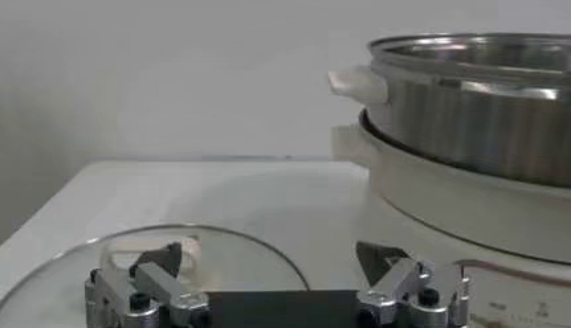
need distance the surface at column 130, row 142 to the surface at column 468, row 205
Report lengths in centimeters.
58.1 centimetres.
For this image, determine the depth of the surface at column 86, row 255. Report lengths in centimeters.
46.5 centimetres.
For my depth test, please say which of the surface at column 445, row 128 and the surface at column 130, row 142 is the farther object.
The surface at column 130, row 142.
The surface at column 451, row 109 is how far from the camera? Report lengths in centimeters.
31.5 centimetres.
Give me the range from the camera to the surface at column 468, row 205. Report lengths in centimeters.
32.5 centimetres.
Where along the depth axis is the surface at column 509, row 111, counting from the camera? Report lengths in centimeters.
29.0 centimetres.
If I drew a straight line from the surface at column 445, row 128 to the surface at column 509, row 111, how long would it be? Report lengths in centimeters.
4.3 centimetres.
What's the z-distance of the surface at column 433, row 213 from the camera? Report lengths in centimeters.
34.6 centimetres.
